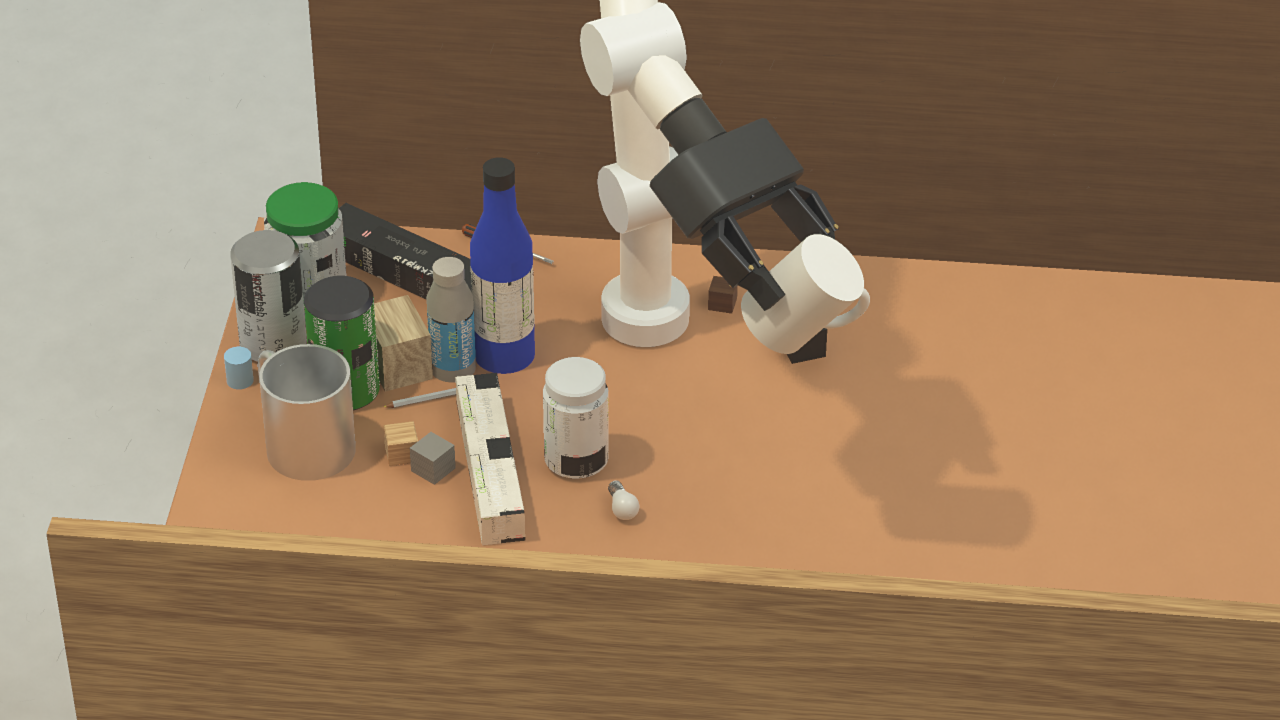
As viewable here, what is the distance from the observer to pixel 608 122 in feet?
11.813

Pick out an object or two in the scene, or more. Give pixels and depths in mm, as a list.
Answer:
- cube [721,296]: 3146 mm
- block [432,458]: 2951 mm

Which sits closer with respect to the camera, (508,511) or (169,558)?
(169,558)

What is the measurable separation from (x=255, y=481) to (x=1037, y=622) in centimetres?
83.1

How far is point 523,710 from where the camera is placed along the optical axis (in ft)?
8.589

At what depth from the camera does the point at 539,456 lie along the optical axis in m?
2.998

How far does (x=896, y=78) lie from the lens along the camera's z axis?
3.522m

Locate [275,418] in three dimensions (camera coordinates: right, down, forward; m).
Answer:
(-0.338, 0.054, 2.932)

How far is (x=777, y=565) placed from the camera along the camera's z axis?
9.476 ft

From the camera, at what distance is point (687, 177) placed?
2712mm

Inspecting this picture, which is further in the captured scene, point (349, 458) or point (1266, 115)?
point (1266, 115)

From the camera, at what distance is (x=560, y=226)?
370.7cm

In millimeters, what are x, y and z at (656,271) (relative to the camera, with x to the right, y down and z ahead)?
(16, -86, 3076)

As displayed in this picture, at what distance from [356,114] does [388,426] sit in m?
0.734

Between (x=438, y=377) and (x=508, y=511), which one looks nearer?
(x=508, y=511)

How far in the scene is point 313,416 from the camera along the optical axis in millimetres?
2920

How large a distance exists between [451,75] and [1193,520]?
107.9cm

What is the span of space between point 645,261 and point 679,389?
0.129 m
